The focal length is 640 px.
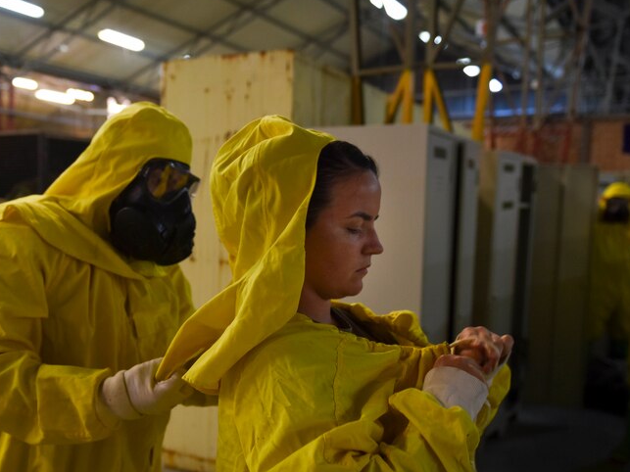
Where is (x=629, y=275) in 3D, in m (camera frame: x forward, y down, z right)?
(5.50, 0.33, 2.50)

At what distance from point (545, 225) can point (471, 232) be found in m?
1.85

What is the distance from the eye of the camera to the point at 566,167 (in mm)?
5308

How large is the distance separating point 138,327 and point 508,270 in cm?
344

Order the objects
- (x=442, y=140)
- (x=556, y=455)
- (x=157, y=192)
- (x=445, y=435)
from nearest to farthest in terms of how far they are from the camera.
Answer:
(x=445, y=435) → (x=157, y=192) → (x=442, y=140) → (x=556, y=455)

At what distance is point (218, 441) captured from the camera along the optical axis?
1.08m

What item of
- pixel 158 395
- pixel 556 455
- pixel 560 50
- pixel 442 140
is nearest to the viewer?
pixel 158 395

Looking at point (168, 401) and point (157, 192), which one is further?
point (157, 192)

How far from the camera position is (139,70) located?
13.5 metres

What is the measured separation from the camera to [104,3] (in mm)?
10944

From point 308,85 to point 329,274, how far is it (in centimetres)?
251

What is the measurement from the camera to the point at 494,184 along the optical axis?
4241 millimetres

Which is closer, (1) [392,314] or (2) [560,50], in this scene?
(1) [392,314]

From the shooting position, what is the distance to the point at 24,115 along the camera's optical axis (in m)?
10.9

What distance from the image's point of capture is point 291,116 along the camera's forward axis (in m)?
3.29

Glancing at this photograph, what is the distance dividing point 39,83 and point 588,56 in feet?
33.6

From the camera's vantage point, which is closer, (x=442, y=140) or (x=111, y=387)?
(x=111, y=387)

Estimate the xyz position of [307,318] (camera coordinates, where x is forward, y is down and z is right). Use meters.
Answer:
(1.03, 0.13, -0.01)

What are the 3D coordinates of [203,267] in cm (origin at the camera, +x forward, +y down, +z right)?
(350, 18, -62)

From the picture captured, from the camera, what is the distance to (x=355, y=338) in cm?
103

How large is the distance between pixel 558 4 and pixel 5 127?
9.74m

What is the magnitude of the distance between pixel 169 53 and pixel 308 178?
42.9 ft

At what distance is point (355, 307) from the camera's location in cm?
136
